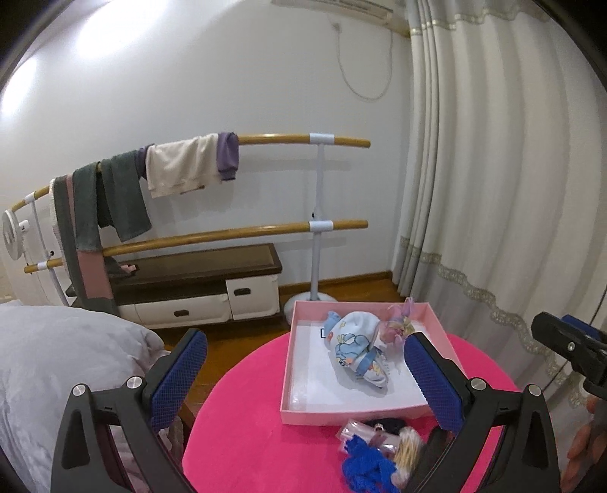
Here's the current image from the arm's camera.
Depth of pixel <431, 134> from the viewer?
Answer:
113.1 centimetres
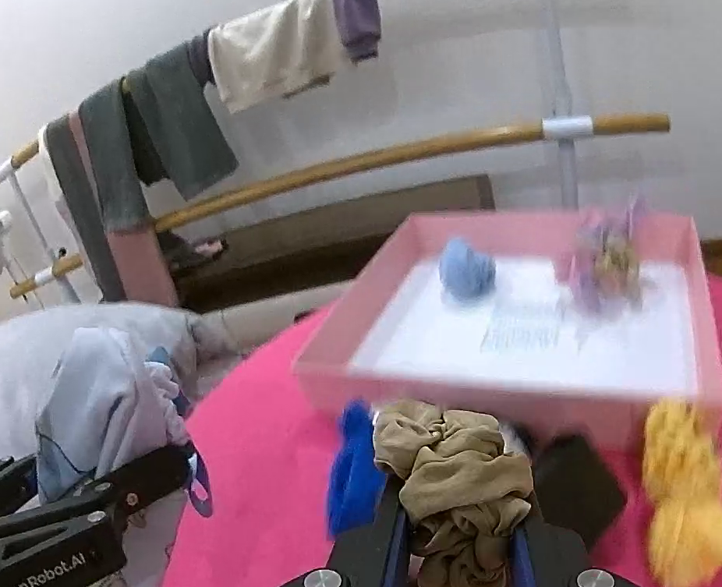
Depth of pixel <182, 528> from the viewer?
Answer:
29.4 centimetres
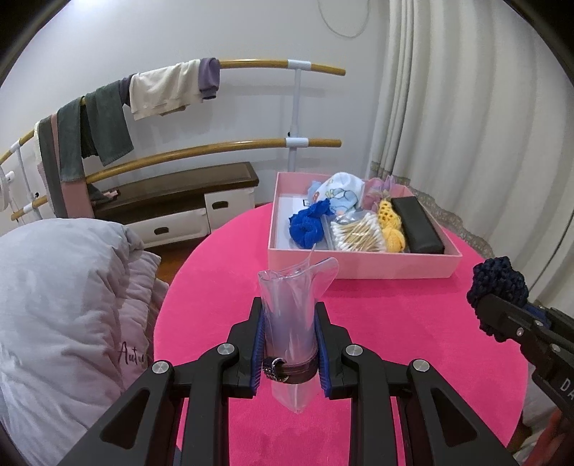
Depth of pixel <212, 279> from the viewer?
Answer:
27.6 centimetres
